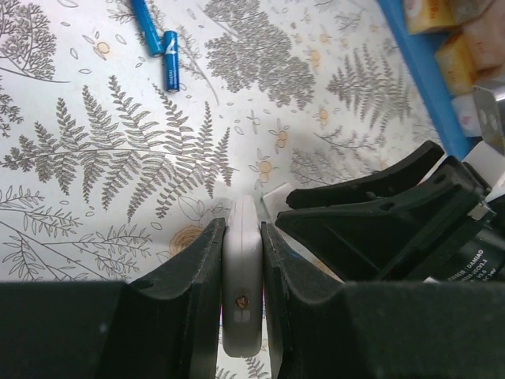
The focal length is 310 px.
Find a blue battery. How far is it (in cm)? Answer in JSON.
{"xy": [170, 35], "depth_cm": 22.5}
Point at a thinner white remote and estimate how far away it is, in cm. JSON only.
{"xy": [242, 245], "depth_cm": 12.0}
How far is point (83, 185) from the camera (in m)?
0.204
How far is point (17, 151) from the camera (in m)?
0.185
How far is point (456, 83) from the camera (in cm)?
41.8
